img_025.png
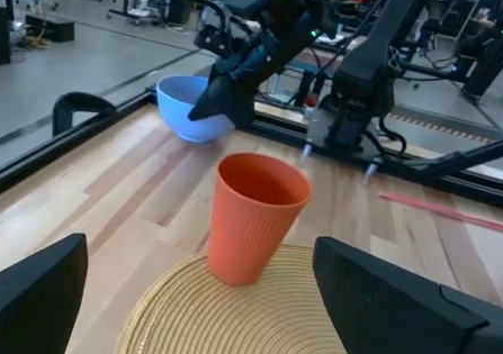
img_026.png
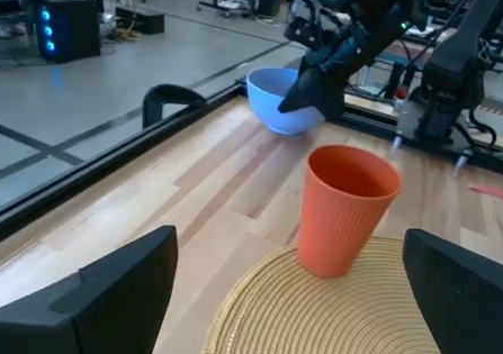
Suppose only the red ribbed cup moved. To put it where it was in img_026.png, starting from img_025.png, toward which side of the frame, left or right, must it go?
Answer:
right
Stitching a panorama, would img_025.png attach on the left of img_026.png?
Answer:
no
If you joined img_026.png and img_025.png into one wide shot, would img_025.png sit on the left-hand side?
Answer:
no
